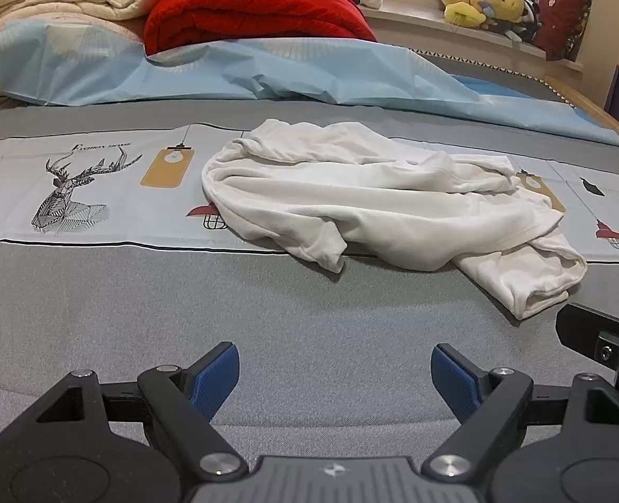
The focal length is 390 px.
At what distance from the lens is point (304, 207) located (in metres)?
0.42

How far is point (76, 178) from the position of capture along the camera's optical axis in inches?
20.10

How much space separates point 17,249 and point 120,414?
450 mm

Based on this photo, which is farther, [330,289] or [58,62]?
[58,62]

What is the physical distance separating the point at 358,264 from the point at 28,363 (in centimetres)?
35.6

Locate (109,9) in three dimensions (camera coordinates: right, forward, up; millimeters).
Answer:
(-506, 741, 593)

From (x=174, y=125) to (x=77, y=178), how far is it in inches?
8.75

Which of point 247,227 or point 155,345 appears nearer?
point 155,345

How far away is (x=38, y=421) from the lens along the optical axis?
0.07 meters

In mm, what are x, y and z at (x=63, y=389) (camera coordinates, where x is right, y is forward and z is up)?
(-63, 82, -35)

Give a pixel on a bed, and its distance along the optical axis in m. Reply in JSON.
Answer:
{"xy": [85, 302], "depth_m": 0.352}

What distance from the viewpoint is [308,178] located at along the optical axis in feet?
1.71

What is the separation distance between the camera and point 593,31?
3.549 ft

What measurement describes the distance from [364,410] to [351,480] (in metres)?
0.25

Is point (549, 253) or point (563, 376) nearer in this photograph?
point (563, 376)

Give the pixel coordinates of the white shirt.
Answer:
[374,203]

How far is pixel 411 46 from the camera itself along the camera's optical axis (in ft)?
4.15

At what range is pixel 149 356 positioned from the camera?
1.030ft

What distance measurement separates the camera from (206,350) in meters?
0.33
